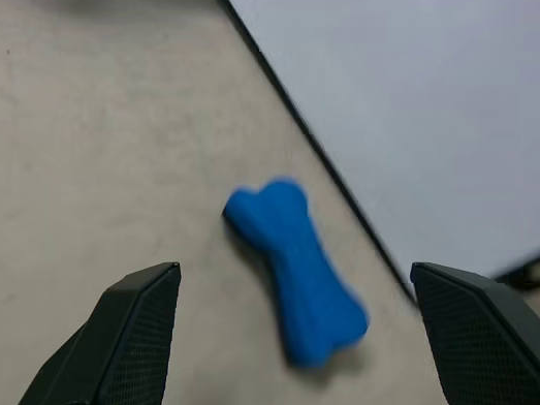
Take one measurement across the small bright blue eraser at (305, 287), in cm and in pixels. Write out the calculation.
Physical size ≈ 9.0 cm
Endpoints: (261, 189), (334, 350)
Size in pixels = √((334 − 261)² + (350 − 189)²) = 177 px
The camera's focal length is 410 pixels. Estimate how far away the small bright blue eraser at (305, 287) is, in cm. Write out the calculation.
Distance from the camera = focal length × physical size ÷ size in pixels = 410 × 9.0 ÷ 177 = 20.8 cm
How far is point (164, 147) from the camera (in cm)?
21.5
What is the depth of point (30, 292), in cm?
14.3
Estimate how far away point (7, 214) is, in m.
0.154
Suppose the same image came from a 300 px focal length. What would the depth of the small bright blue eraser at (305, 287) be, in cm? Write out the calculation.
Distance from the camera = focal length × physical size ÷ size in pixels = 300 × 9.0 ÷ 177 = 15.3 cm
